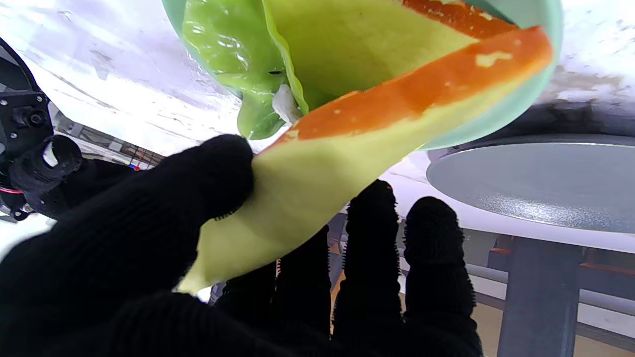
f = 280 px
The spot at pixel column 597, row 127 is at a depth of 15.5 centimeters.
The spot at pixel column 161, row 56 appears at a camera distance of 23.6 centimeters.
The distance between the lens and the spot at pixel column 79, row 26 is 22.9 centimeters.
